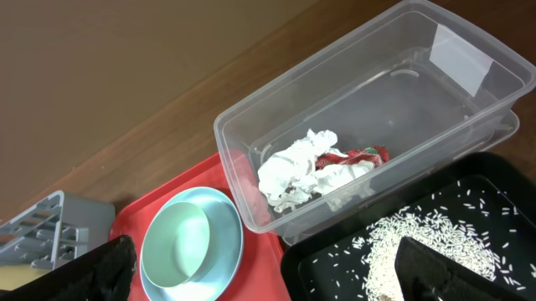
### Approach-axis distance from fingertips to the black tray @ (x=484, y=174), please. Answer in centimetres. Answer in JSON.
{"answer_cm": 19.9}

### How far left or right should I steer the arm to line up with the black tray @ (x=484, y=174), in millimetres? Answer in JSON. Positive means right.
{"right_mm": 249}

